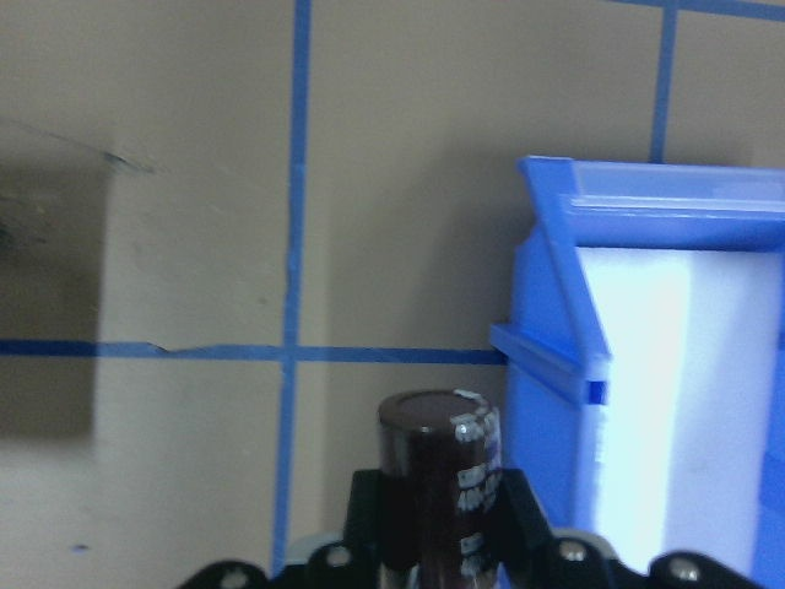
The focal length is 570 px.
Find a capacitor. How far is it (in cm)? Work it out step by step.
Pixel: (439, 435)
Endpoints: (382, 488), (497, 488)
Size in the image = 497 − 382 = 115 px
Actual size ≈ 2.8 cm
Depth = focal length × actual size / size in the image = 570 × 2.8 / 115 = 13.9 cm
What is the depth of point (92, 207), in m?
0.332
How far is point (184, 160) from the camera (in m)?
0.337
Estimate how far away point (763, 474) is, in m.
0.399
